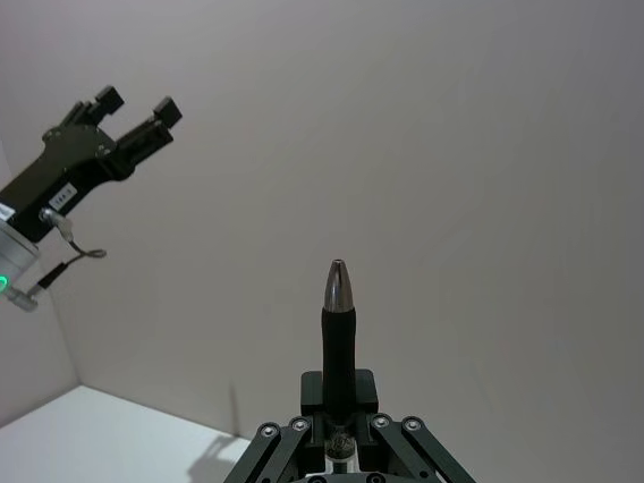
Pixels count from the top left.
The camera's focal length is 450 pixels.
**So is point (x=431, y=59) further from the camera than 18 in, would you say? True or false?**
false

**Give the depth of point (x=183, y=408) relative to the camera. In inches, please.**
26.8 in

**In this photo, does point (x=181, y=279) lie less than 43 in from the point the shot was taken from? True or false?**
true

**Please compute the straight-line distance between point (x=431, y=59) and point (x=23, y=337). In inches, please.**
27.8 in

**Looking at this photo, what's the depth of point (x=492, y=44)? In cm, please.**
32.9 cm

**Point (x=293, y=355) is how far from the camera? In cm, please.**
54.0 cm

